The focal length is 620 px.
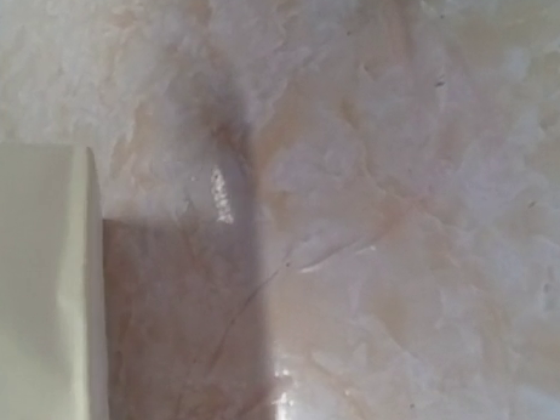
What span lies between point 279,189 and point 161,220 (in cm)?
7.3

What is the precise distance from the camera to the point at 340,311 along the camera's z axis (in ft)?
0.94

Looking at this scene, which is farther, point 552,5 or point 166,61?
point 166,61

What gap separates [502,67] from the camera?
10.92 inches

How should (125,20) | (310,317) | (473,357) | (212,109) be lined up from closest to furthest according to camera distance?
(473,357) < (310,317) < (212,109) < (125,20)

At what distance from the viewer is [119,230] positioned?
355 millimetres

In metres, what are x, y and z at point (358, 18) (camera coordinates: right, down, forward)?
(0.041, -0.101, 0.317)

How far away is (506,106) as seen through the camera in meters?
0.27

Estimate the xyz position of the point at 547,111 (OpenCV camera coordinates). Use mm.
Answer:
(121, -44, 264)

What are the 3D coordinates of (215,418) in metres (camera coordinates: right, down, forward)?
(-0.033, 0.104, 0.302)

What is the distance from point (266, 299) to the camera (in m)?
0.30

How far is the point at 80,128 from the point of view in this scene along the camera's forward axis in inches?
15.30

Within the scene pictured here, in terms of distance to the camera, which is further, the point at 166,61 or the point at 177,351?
the point at 166,61

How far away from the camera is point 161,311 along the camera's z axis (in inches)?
12.97

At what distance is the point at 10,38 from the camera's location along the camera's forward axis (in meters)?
0.45

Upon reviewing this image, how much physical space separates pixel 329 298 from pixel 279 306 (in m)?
0.03

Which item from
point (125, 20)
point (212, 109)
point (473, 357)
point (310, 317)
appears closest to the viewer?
point (473, 357)

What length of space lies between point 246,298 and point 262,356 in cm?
3.0

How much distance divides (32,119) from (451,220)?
0.29 m

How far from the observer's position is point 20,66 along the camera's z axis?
43.5cm

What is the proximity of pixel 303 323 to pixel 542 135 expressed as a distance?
0.14 metres

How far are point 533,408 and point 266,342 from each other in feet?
0.42

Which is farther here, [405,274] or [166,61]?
[166,61]
